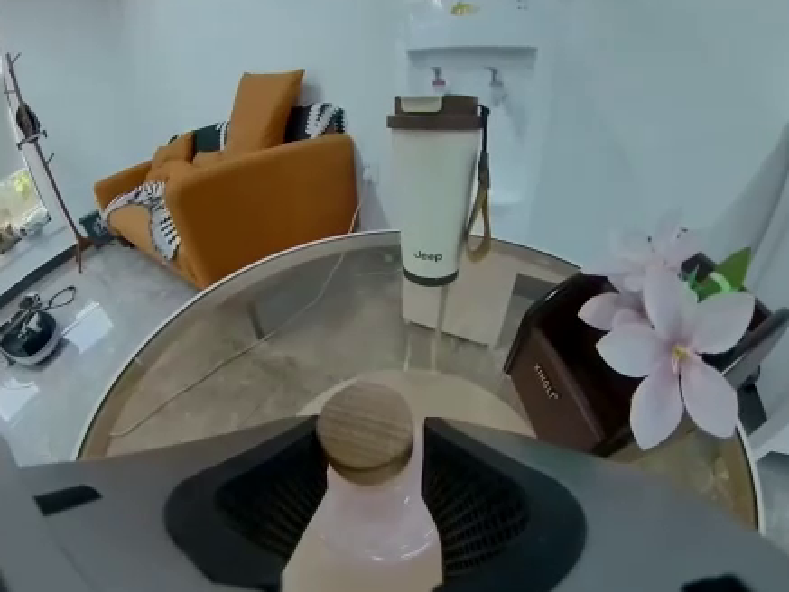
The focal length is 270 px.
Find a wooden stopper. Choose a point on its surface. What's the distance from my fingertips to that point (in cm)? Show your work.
Where the fingertips would meet: at (365, 419), depth ~ 10.7 cm
Wooden stopper: at (369, 430), depth ~ 8.5 cm
Forward = object depth - fingertip depth = 8.5 - 10.7 = -2.2 cm
Right of the fingertips ~ 0.3 cm
Down from the fingertips ~ -0.7 cm
Straight-line distance = sqrt(forward**2 + right**2 + down**2) = sqrt((-2.2)**2 + 0.3**2 + (-0.7)**2) = 2.3 cm
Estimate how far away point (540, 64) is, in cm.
34.6
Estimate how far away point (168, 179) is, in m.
1.145
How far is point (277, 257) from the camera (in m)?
0.382
